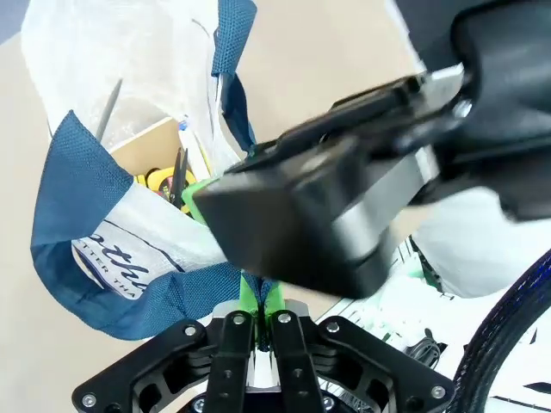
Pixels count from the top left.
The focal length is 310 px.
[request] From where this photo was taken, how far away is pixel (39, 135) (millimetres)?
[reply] 306 mm, roughly.
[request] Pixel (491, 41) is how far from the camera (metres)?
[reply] Estimated at 0.05 m.
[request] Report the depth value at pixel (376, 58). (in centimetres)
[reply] 55 cm or so.
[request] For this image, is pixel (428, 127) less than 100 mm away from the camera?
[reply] Yes.
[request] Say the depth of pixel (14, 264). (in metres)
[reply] The camera is 0.29 m from pixel (14, 264).
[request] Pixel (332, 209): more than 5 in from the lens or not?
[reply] No.
